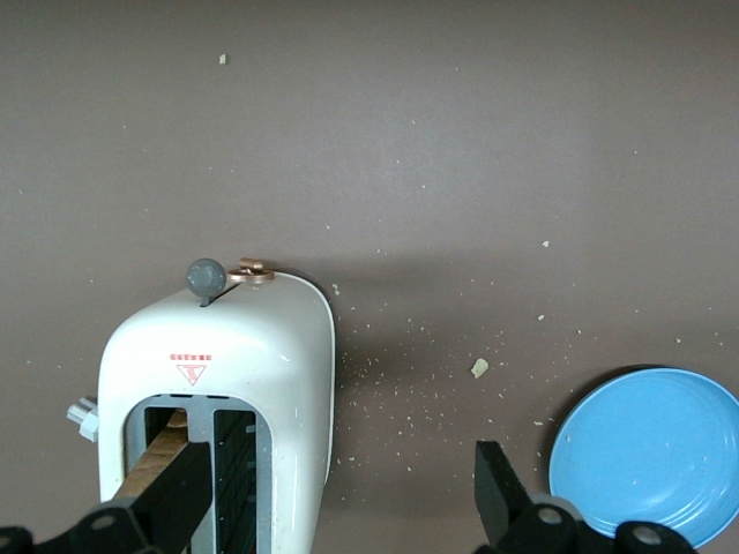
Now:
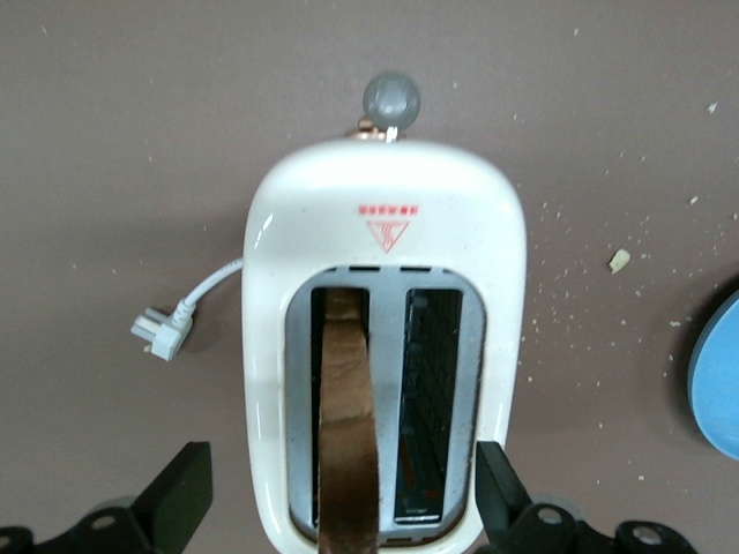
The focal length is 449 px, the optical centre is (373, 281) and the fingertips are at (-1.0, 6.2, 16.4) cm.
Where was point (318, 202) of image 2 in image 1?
[143, 352]
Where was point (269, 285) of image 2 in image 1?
[112, 406]
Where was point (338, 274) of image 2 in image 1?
[163, 398]
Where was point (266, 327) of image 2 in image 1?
[110, 435]
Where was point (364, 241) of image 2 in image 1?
[176, 378]
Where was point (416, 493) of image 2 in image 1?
out of view
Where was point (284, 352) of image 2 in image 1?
[123, 453]
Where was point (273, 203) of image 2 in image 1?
[114, 351]
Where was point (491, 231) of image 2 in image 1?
[267, 372]
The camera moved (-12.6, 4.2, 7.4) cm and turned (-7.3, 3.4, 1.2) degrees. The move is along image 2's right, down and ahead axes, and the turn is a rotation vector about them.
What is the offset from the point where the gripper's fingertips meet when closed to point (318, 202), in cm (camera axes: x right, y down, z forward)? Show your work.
Match in image 1: (143, 352)
Lens distortion: small
With the camera's turn undone = (143, 352) rotated by (7.3, -3.4, -1.2) degrees = (112, 301)
Parallax in x = 112 - 318 = -206 px
Pixels from centre = 112 - 373 = -261 px
Depth = (focal length × move right - pixels from centre × move ahead) / parallax = (449 × (-12.6) - (-261) × 7.4) / (-206) = (-5657.4 - (-1931.4)) / (-206) = -3726 / (-206) = 18.1 cm
Right of the camera = (x - centre x) × depth / focal length = (318 - 373) × 18.1 / 449 = -2.2 cm
Down from the camera = (y - centre y) × depth / focal length = (202 - 281) × 18.1 / 449 = -3.2 cm
Offset = (right, down, depth) - fingertips = (-2.2, -3.2, 18.1) - (-1.0, 6.2, 16.4) = (-1.2, -9.4, 1.7) cm
Would closing now pinch that exact spot? no
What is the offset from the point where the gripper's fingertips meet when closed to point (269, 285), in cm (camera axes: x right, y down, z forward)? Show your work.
Match in image 1: (112, 406)
Lens distortion: small
With the camera's turn undone = (112, 406) rotated by (7.3, -3.4, -1.2) degrees = (85, 355)
Parallax in x = 85 - 269 = -184 px
Pixels from centre = 85 - 373 = -288 px
Depth = (focal length × move right - pixels from centre × move ahead) / parallax = (449 × (-12.6) - (-288) × 7.4) / (-184) = (-5657.4 - (-2131.2)) / (-184) = -3526.2 / (-184) = 19.2 cm
Right of the camera = (x - centre x) × depth / focal length = (269 - 373) × 19.2 / 449 = -4.4 cm
Down from the camera = (y - centre y) × depth / focal length = (285 - 281) × 19.2 / 449 = 0.2 cm
Offset = (right, down, depth) - fingertips = (-4.4, 0.2, 19.2) - (-1.0, 6.2, 16.4) = (-3.4, -6.0, 2.8) cm
Would closing now pinch that exact spot? no
